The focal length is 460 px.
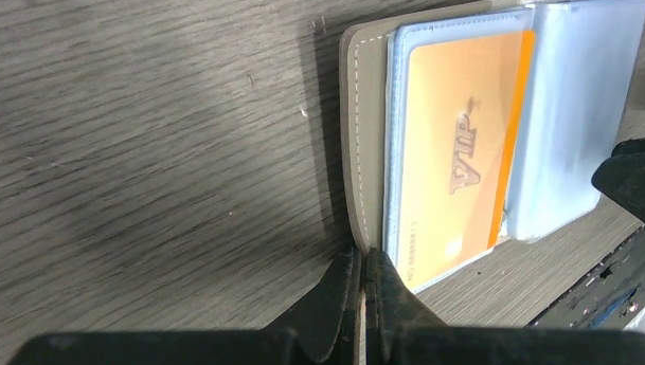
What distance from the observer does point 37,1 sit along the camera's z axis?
8.8cm

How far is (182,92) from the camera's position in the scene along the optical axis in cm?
10.7

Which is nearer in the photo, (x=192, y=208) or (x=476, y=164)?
(x=192, y=208)

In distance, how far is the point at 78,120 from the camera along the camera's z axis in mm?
98

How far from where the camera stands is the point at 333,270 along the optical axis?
0.395ft

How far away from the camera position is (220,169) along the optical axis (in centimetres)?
11.8

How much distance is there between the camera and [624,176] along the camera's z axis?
174 millimetres

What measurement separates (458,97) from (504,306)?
141 mm

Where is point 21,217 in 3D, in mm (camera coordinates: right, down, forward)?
(-61, 7, 99)

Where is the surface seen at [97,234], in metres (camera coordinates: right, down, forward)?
(-0.050, 0.012, 0.108)

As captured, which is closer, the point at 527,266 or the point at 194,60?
the point at 194,60

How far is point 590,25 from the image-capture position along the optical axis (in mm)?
157

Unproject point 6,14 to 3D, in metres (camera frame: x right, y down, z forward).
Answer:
(-0.055, -0.029, 0.087)

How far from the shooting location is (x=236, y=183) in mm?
122

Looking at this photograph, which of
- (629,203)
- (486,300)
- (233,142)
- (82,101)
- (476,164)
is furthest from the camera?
(486,300)

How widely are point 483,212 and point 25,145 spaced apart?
139 millimetres

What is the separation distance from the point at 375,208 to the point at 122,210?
0.069 m

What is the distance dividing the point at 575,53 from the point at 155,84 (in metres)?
0.141

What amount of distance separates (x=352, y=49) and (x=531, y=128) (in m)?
0.084

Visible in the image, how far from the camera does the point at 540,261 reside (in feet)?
0.766

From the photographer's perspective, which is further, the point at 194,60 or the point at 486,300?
the point at 486,300

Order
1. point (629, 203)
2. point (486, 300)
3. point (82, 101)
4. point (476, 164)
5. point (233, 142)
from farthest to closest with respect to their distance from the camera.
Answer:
point (486, 300) → point (629, 203) → point (476, 164) → point (233, 142) → point (82, 101)

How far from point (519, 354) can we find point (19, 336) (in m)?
0.113
